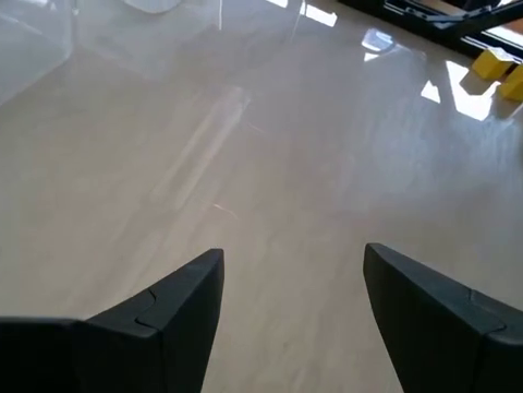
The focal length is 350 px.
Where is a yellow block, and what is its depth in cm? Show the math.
Location: (491, 64)
Edge pixels: (480, 77), (503, 50)
Size in pixels = √((503 - 480)² + (77 - 50)²) = 35 px
Actual size ≈ 5.0 cm
Distance = focal length × actual size / size in pixels = 350 × 5.0 / 35 = 50.0 cm
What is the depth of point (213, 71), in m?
0.367
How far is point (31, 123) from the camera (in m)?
0.280
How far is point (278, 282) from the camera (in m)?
0.248
